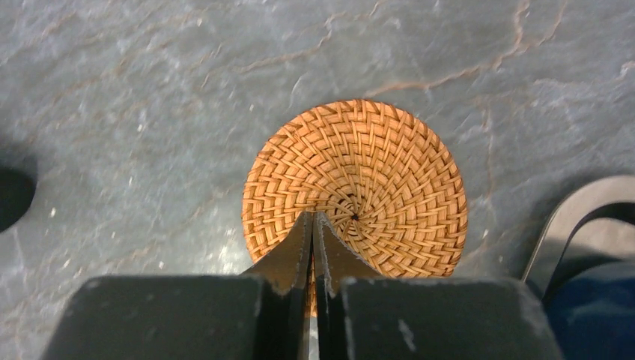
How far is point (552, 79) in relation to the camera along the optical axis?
6.06 inches

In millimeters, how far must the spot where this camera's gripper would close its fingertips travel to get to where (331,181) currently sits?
19

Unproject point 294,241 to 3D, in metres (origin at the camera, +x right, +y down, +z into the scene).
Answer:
(-0.007, 0.019, 0.104)

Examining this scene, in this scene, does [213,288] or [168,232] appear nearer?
[213,288]

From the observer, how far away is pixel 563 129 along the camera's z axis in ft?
0.51

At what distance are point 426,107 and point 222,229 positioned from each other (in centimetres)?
11.7

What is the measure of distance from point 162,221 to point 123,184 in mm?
28

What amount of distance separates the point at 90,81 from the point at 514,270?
23.2 centimetres

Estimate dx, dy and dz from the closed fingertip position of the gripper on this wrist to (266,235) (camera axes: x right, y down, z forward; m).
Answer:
(-0.023, 0.009, 0.005)

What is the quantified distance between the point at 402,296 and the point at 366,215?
0.376ft

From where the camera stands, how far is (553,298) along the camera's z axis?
149 millimetres

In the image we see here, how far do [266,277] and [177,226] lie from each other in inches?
4.11

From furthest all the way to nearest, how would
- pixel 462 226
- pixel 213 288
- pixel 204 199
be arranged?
pixel 204 199 > pixel 462 226 > pixel 213 288

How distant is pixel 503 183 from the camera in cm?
15.6

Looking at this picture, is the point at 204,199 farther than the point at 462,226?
Yes

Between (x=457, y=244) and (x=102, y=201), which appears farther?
(x=102, y=201)

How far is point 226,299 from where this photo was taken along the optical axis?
0.107ft

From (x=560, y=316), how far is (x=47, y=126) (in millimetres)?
262

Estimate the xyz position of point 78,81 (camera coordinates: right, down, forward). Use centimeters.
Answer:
(-12.2, -5.1, 16.4)

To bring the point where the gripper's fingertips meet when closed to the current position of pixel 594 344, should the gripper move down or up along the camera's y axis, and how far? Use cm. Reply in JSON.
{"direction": "down", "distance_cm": 4.5}

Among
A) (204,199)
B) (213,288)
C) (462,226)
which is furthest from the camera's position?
(204,199)

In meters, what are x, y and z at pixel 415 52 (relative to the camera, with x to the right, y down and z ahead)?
(0.049, -0.063, 0.156)

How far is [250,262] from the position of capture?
0.16 meters

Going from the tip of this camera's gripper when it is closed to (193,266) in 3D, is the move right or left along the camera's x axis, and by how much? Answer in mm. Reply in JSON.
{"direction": "left", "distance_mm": 61}

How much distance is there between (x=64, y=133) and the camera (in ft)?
0.54

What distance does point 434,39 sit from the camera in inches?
6.13

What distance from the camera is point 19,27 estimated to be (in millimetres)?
164
